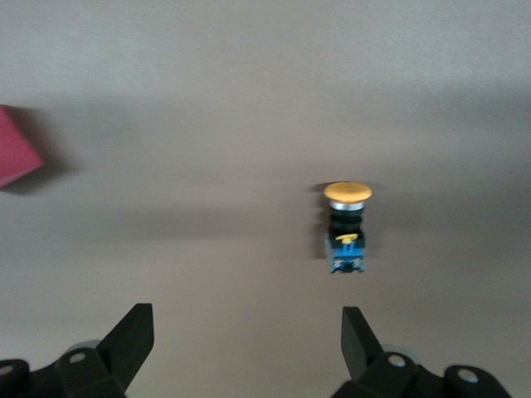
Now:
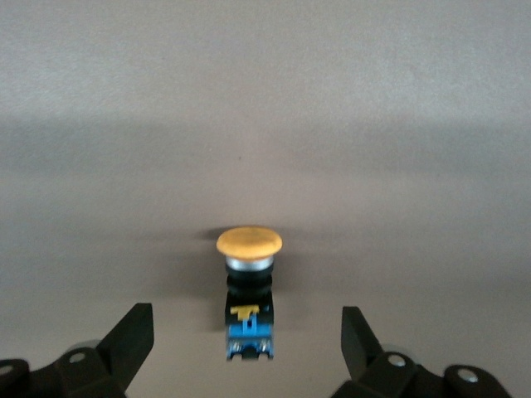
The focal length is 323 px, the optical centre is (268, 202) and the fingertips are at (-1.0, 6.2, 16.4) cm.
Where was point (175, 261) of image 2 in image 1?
[291, 206]
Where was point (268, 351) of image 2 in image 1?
[359, 268]
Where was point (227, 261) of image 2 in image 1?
[331, 205]
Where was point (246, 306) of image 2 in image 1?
[348, 234]
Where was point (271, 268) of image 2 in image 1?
[363, 209]
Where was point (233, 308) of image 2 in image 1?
[339, 235]
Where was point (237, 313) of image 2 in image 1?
[342, 239]
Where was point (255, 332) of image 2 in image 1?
[352, 253]
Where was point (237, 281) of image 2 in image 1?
[340, 218]
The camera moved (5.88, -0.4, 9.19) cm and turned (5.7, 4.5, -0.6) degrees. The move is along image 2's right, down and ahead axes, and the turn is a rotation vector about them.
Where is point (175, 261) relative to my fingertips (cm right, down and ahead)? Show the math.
Same point in image 1: (291, 206)
Lens distortion: small
Without the rotation = (291, 206) rotated by (-5.7, -4.5, 0.6) degrees = (265, 238)
Parallax in x = 265 - 175 = 90 px
Pixels from centre = 265 - 268 = -3 px
Depth = (focal length * move right - pixels from centre * move ahead) / parallax = (323 * 5.88 - (-3) * 9.19) / 90 = (1899.24 - (-27.57)) / 90 = 1926.81 / 90 = 21.4 cm
Right of the camera = (x - centre x) * depth / focal length = (175 - 268) * 21.4 / 323 = -6.2 cm
Down from the camera = (y - centre y) * depth / focal length = (261 - 202) * 21.4 / 323 = 3.9 cm
Offset = (right, down, depth) - fingertips = (-6.2, 3.9, 21.4) - (-1.0, 6.2, 16.4) = (-5.2, -2.3, 5.0) cm
Between the fingers? no
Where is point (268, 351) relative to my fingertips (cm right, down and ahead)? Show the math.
Same point in image 1: (359, 268)
Lens distortion: small
Without the rotation = (359, 268) rotated by (-5.7, -4.5, 0.6) degrees = (333, 302)
Parallax in x = 333 - 268 = 65 px
Pixels from centre = 333 - 268 = 65 px
Depth = (focal length * move right - pixels from centre * move ahead) / parallax = (323 * 5.88 - 65 * 9.19) / 65 = (1899.24 - 597.35) / 65 = 1301.89 / 65 = 20.0 cm
Right of the camera = (x - centre x) * depth / focal length = (268 - 268) * 20.0 / 323 = 0.0 cm
Down from the camera = (y - centre y) * depth / focal length = (351 - 202) * 20.0 / 323 = 9.2 cm
Offset = (right, down, depth) - fingertips = (0.0, 9.2, 20.0) - (-1.0, 6.2, 16.4) = (1.0, 3.0, 3.6) cm
Between the fingers? no
